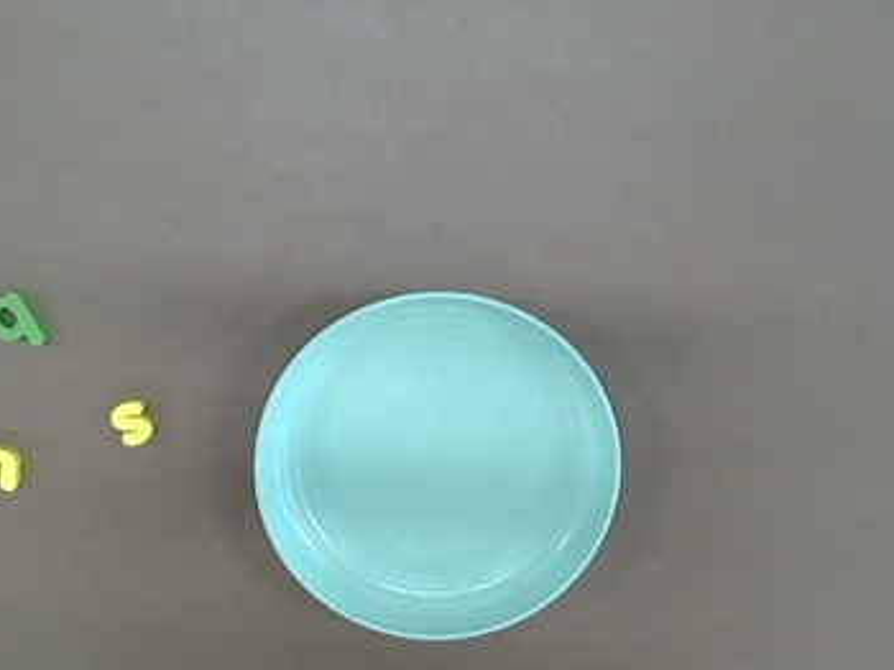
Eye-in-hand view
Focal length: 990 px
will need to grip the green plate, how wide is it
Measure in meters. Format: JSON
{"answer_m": 0.200}
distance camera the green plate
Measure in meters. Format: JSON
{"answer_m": 0.559}
